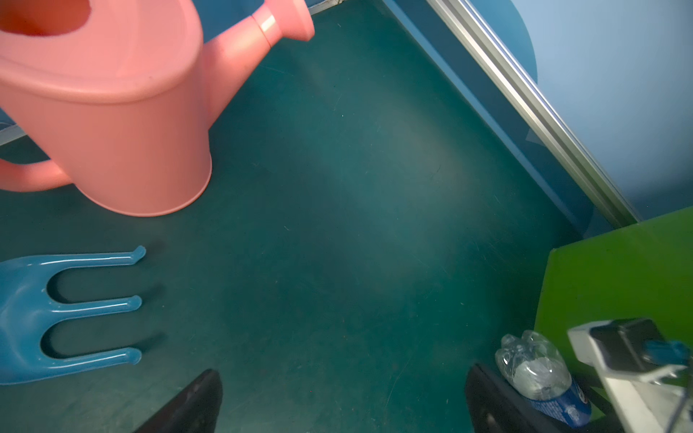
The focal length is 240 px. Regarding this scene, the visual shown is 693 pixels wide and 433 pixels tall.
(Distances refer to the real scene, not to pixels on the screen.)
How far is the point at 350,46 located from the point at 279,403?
0.418m

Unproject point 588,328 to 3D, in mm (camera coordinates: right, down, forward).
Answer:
(192, 68, 188)

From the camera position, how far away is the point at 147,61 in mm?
107

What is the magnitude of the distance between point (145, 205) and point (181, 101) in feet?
0.294

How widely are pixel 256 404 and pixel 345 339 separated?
86mm

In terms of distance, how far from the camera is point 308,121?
0.929 ft

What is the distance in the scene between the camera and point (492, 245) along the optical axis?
35.5 centimetres

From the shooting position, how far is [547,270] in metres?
0.397

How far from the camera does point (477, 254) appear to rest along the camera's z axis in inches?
13.23

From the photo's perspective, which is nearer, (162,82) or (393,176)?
(162,82)

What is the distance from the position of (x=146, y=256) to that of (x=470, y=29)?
1.576 feet

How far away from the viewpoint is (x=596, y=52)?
1.108 ft

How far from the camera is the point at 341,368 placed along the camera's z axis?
8.64 inches

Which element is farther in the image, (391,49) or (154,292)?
(391,49)

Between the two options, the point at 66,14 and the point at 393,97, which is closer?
the point at 66,14

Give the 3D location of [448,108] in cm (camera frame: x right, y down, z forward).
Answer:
(18.2, -19.9, 41.0)

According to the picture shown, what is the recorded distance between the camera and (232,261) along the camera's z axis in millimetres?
208

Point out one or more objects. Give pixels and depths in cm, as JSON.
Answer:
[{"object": "blue plastic fork", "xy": [56, 311], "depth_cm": 15.5}, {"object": "bin", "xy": [618, 273], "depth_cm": 31.8}, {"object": "pink watering can", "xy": [112, 112], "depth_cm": 10.4}]
